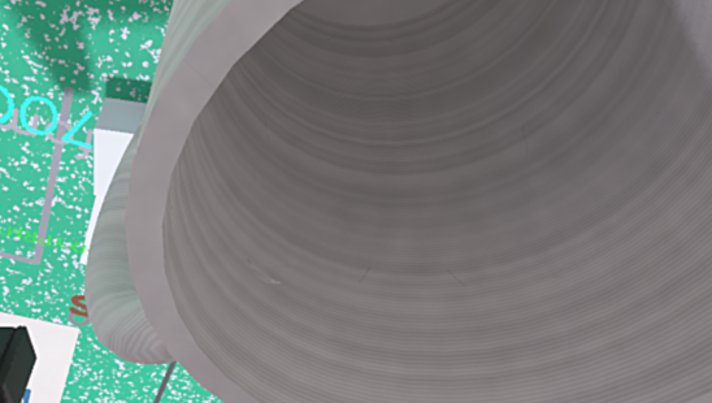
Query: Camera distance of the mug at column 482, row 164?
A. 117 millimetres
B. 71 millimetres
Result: A
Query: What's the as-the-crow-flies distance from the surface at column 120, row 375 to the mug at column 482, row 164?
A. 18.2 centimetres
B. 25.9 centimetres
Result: A
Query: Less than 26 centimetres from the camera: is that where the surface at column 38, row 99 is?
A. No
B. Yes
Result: B
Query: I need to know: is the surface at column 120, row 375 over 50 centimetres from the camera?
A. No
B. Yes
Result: A
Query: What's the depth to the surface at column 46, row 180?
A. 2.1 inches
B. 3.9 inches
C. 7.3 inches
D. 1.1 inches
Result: C
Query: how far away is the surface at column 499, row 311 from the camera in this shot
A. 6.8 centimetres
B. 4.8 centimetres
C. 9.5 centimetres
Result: C
